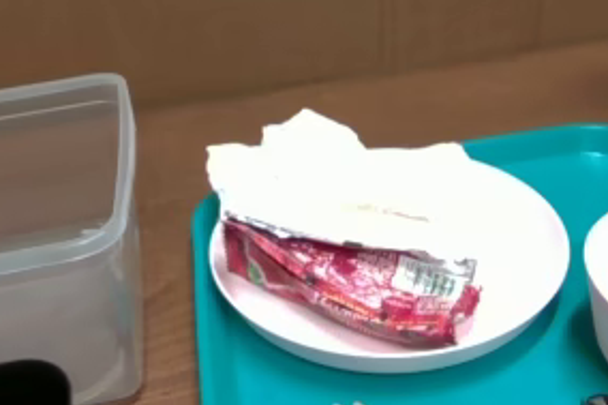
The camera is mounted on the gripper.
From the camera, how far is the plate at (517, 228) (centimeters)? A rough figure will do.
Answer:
The z-distance from the camera to the plate at (517, 228) is 38cm.
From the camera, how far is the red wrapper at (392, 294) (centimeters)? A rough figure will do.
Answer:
The z-distance from the camera to the red wrapper at (392, 294) is 33cm.
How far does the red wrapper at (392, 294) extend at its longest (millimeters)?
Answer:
The span of the red wrapper at (392, 294) along its longest direction is 122mm.
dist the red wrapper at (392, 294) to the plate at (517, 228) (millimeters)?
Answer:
From the red wrapper at (392, 294) to the plate at (517, 228) it is 99mm.
